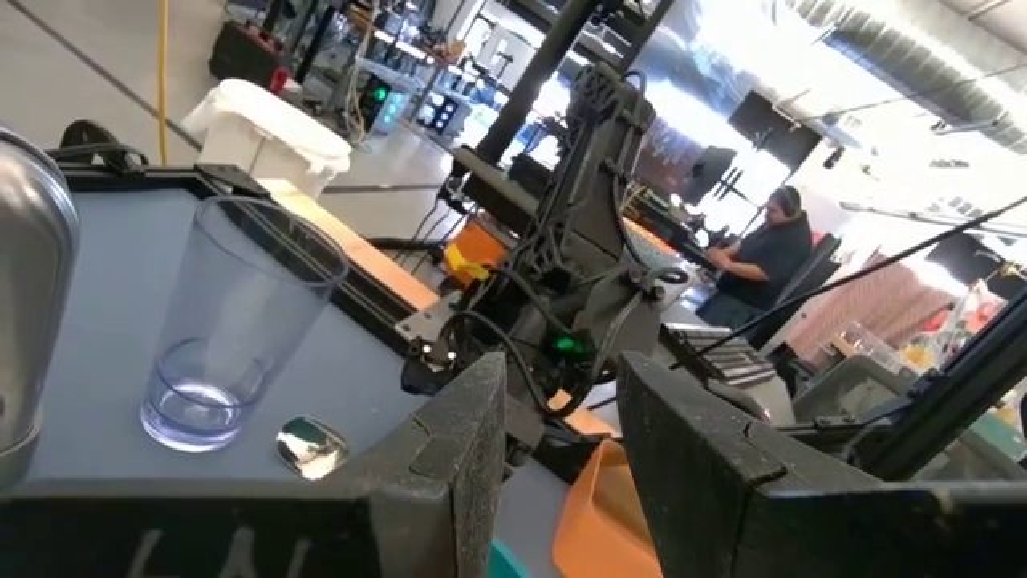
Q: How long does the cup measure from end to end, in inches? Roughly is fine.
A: Around 6 inches, longest side.
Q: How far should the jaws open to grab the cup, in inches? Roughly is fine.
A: Probably around 3 inches.
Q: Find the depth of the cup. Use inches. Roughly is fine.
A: It's about 12 inches away.
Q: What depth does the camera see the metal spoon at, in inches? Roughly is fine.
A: It's about 15 inches away.
